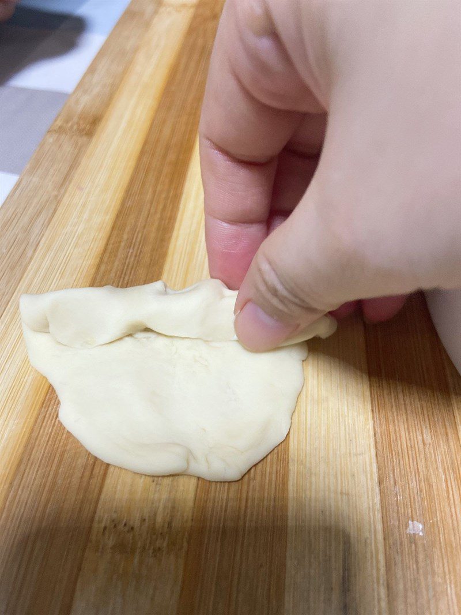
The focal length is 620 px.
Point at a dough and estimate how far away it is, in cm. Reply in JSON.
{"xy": [163, 375], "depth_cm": 17.1}
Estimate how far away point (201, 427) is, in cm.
16.5
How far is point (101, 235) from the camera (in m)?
0.202
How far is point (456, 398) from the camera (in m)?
0.174
